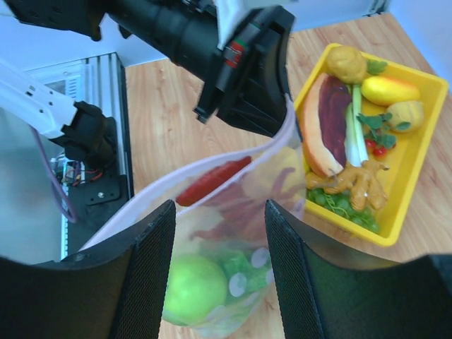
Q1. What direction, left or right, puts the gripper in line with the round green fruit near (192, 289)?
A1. left

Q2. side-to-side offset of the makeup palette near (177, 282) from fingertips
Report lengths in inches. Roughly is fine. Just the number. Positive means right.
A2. No makeup palette in this image

